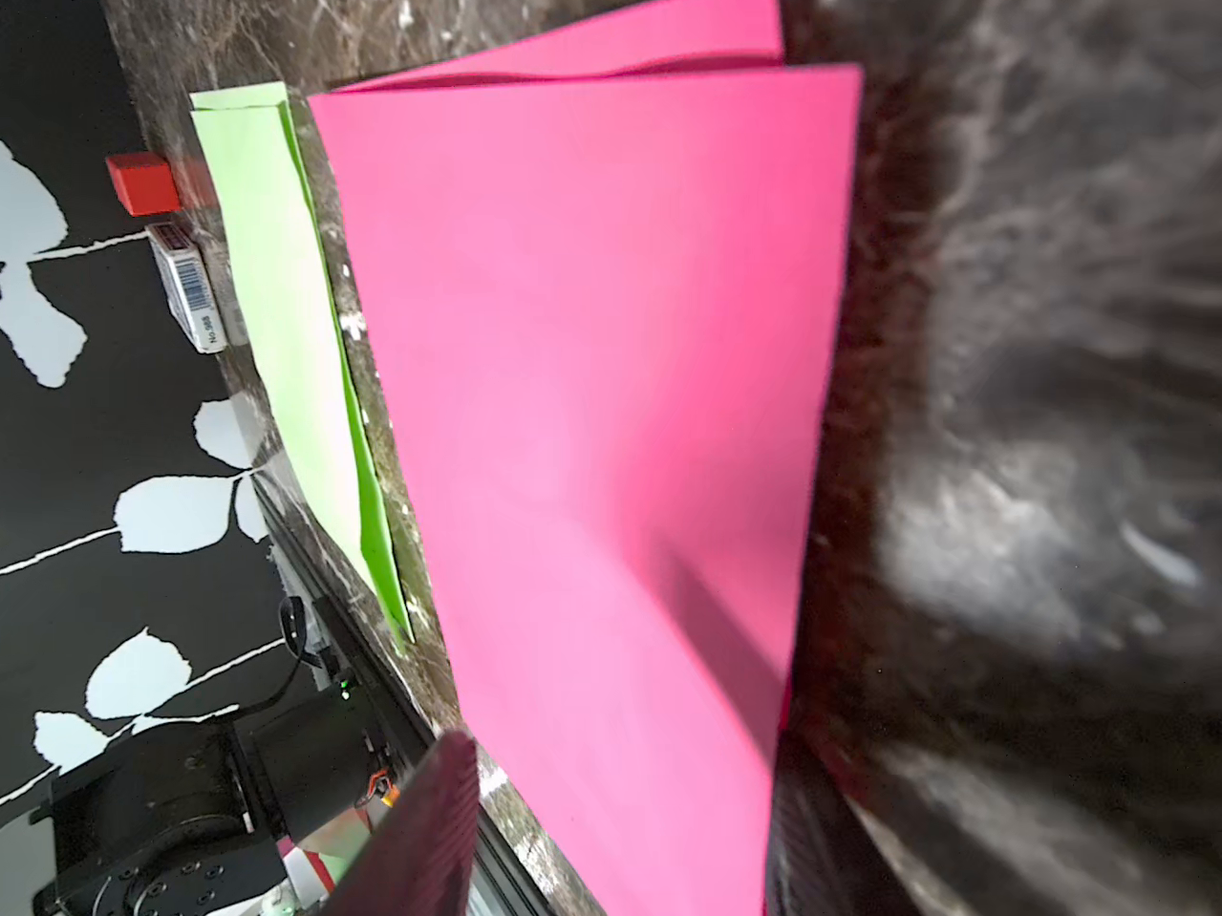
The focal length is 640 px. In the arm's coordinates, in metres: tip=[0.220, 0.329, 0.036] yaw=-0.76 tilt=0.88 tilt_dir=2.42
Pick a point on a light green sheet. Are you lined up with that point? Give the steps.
Light green sheet: at (243, 117)
Where the gripper would land if lowered straight down: (704, 680)
Error right in the image: about -0.234 m
Error up in the image: about 0.059 m
Image right, in the arm's axes = (cos(yaw), sin(yaw)) = (cos(-0.76), sin(-0.76)) = (0.725, -0.689)
Image up, in the arm's axes = (-sin(yaw), cos(yaw)) = (0.689, 0.725)
Move = error right * image right + error up * image up = -0.234 * (0.725, -0.689) + 0.059 * (0.689, 0.725) = (-0.129, 0.204) m
Goal = tip + move = (0.220, 0.329) + (-0.129, 0.204) = (0.091, 0.533) m
Length of the move = sqrt((-0.129)^2 + 0.204^2) = 0.241 m
Lined up (within 0.02 m)? 0.241 >= 0.02, so no
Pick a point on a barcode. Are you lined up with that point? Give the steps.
Barcode: at (192, 280)
Where the gripper would land if lowered straight down: (704, 680)
Error right in the image: about -0.440 m
Error up in the image: about -0.052 m (measured parallel to the ground, though from here the point appears above the landing spot)
Image right, in the arm's axes = (cos(yaw), sin(yaw)) = (cos(-0.76), sin(-0.76)) = (0.725, -0.689)
Image up, in the arm's axes = (-sin(yaw), cos(yaw)) = (0.689, 0.725)
Move = error right * image right + error up * image up = -0.440 * (0.725, -0.689) + (-0.052) * (0.689, 0.725) = (-0.355, 0.265) m
Goal = tip + move = (0.220, 0.329) + (-0.355, 0.265) = (-0.135, 0.594) m
Length of the move = sqrt((-0.355)^2 + 0.265^2) = 0.443 m
Lined up (within 0.02 m)? 0.443 >= 0.02, so no
